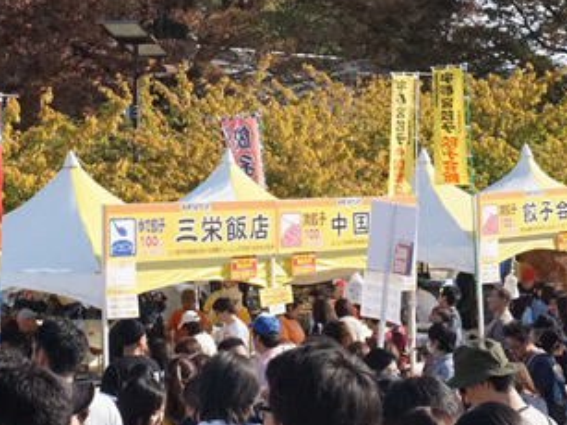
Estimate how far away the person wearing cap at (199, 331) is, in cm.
1002.0
